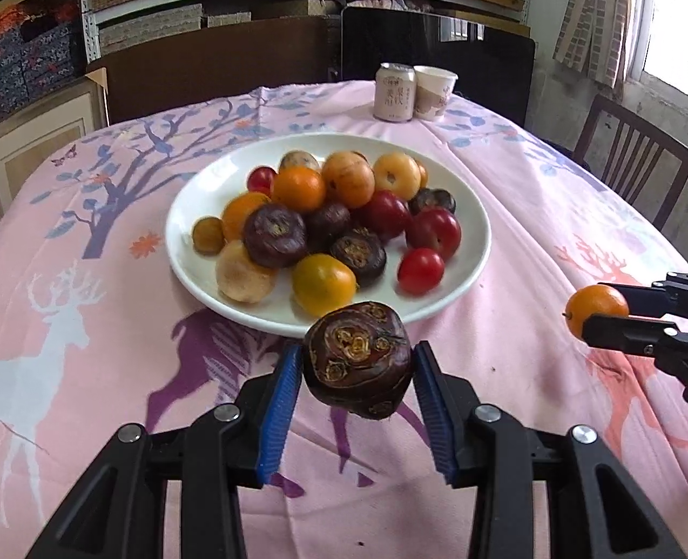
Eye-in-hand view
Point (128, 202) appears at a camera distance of 31 cm.
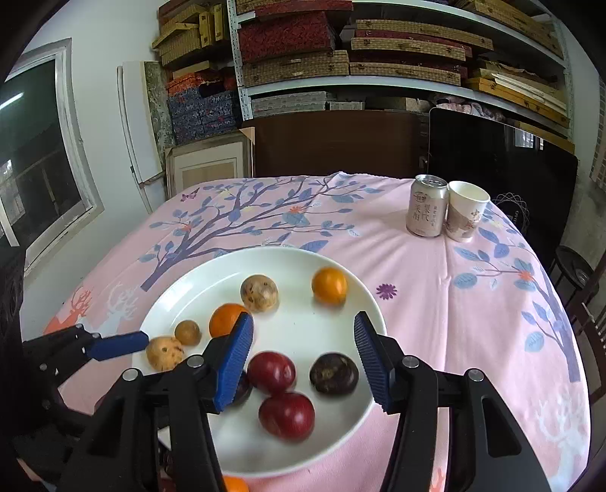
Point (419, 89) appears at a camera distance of 77 cm.
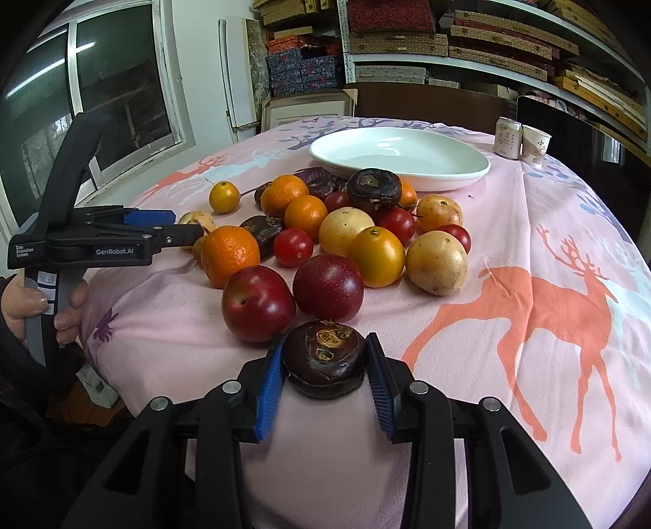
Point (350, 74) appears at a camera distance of 108 cm.
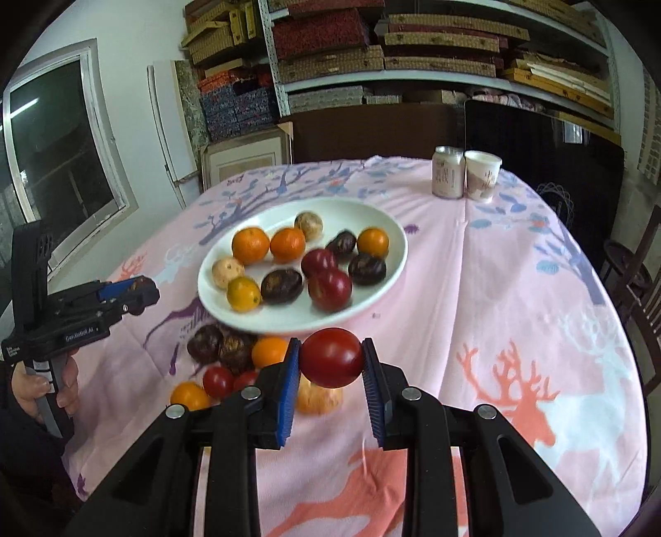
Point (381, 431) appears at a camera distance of 7 cm.
